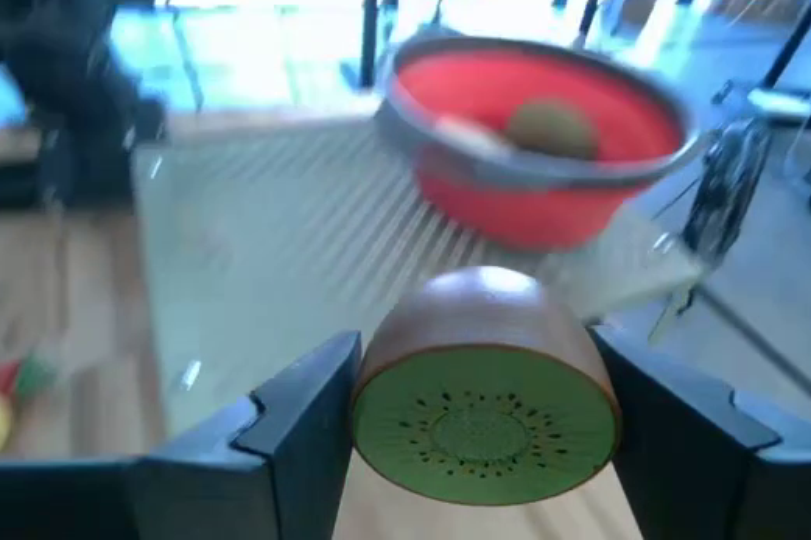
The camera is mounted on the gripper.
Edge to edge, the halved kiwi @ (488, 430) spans 1.6 inches.
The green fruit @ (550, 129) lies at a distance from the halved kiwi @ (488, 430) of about 11.4 inches.
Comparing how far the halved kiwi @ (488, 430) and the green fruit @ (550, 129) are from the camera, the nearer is the halved kiwi.
